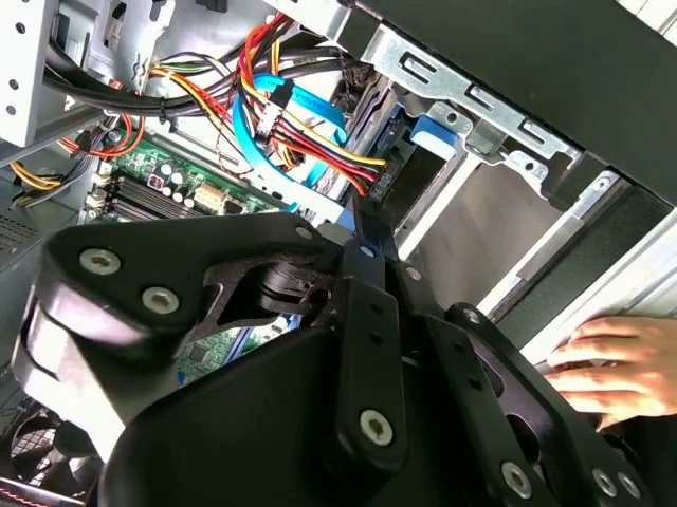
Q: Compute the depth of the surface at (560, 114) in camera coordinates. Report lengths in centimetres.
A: 13.4
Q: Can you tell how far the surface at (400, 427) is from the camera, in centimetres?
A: 6.7
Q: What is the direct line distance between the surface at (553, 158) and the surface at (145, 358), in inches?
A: 5.9
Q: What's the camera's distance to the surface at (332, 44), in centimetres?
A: 22.5
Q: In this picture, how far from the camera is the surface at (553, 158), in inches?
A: 6.0
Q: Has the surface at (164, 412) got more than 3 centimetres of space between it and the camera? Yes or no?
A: yes
